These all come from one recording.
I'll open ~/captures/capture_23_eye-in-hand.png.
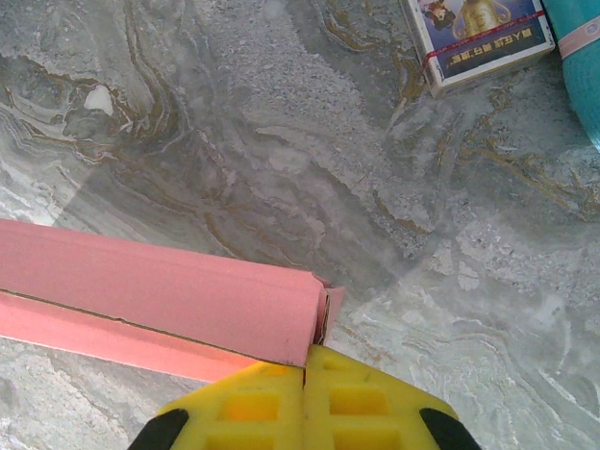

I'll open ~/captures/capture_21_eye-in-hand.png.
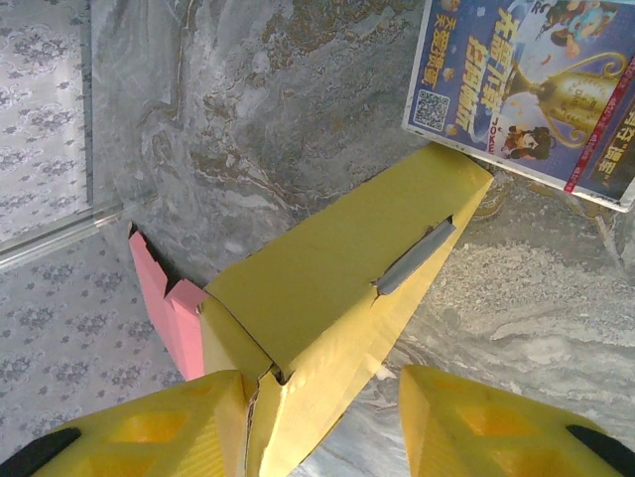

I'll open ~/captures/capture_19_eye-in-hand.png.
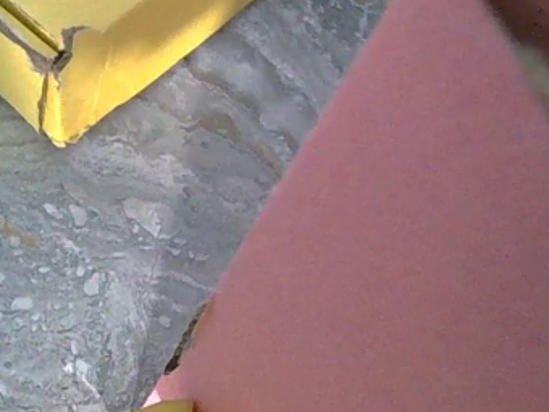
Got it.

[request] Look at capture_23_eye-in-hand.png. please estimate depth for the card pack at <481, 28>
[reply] 0.194 m, roughly.
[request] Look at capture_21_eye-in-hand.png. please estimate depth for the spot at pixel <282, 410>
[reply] About 0.100 m from the camera.
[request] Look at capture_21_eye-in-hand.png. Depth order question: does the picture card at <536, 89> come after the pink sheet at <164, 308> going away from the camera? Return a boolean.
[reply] False
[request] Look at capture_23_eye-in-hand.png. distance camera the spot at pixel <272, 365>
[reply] Somewhere near 0.081 m.
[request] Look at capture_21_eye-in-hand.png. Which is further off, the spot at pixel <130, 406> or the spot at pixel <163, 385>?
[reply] The spot at pixel <163, 385>, it's more distant.
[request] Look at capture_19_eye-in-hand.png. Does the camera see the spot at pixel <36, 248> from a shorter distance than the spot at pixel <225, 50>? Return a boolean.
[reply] True
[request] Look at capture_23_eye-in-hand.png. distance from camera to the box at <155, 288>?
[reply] About 0.102 m.
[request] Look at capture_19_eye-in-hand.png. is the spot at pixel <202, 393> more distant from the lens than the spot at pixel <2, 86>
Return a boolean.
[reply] False
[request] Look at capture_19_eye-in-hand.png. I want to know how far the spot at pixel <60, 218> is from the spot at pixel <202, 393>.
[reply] That's roughly 0.076 m.
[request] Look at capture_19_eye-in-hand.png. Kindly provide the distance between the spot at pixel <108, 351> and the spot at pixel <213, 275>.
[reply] I'd say 0.031 m.
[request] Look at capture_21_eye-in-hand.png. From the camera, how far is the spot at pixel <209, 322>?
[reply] 0.100 m or so.
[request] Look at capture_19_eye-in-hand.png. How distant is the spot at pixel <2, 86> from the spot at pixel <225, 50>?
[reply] Close to 0.065 m.
